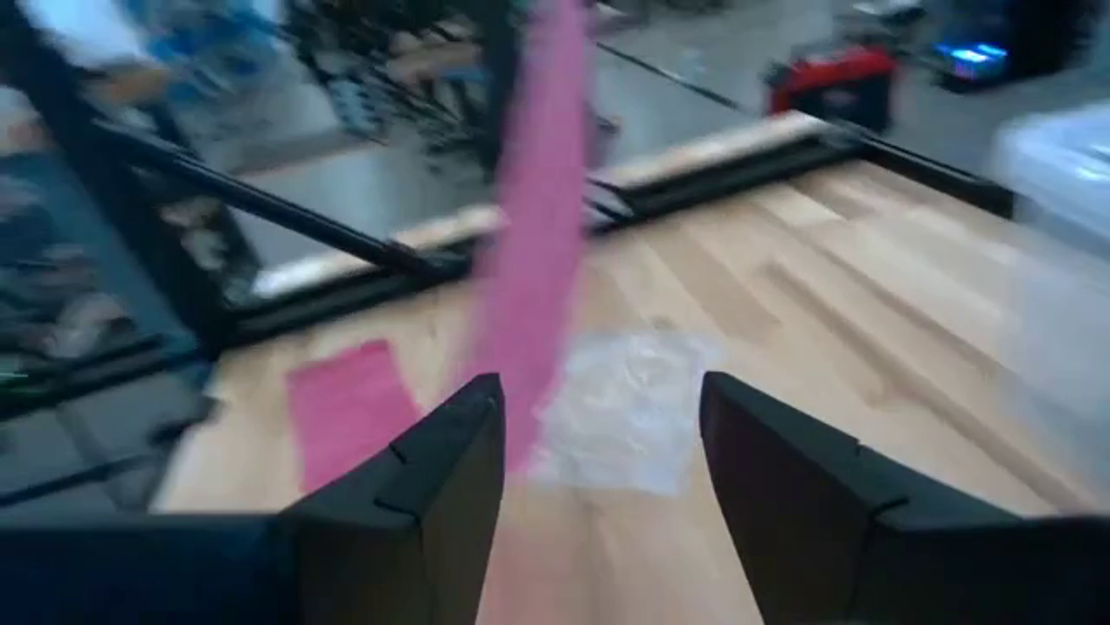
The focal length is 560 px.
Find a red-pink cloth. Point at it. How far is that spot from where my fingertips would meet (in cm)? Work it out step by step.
Where the fingertips would meet: pixel (608, 406), depth: about 10.9 cm
Red-pink cloth: pixel (352, 407), depth: about 46.2 cm
Ahead = object depth - fingertip depth = 46.2 - 10.9 = 35.3 cm
Right of the fingertips: about -17.6 cm
Down from the fingertips: about 6.1 cm
Distance = sqrt(ahead^2 + right^2 + down^2) = sqrt(35.3^2 + (-17.6)^2 + 6.1^2) = 39.9 cm
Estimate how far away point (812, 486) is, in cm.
7.0
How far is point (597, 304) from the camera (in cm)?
50.5
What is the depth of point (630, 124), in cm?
315.3
